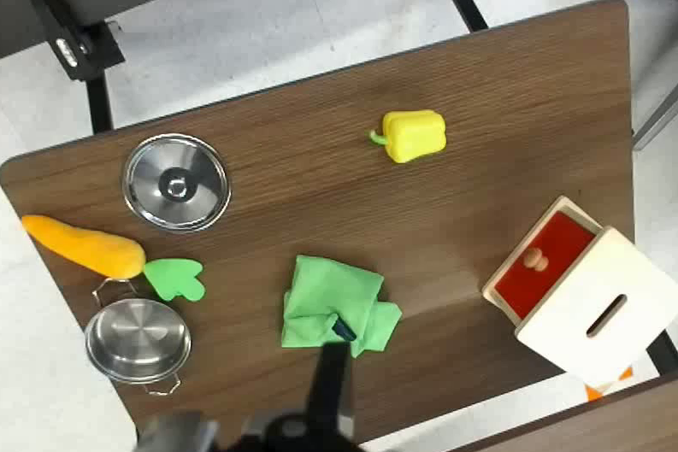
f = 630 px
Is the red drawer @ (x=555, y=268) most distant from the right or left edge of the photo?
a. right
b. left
b. left
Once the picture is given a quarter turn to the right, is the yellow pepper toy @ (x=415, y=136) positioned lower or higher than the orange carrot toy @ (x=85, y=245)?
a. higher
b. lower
b. lower
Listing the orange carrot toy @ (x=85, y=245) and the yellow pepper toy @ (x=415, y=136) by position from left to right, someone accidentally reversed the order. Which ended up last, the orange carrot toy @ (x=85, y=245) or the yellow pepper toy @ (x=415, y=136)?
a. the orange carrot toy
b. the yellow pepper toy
a. the orange carrot toy
